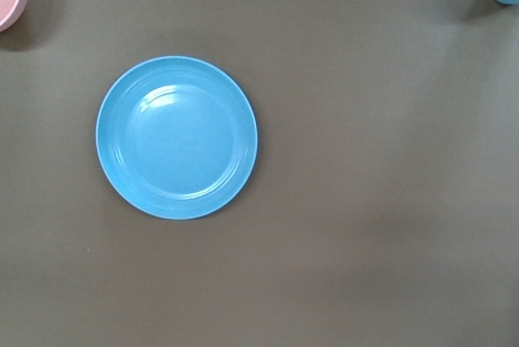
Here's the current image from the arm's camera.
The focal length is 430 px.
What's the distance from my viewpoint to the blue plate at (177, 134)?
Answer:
21.6in
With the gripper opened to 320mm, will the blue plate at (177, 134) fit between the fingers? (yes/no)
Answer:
yes
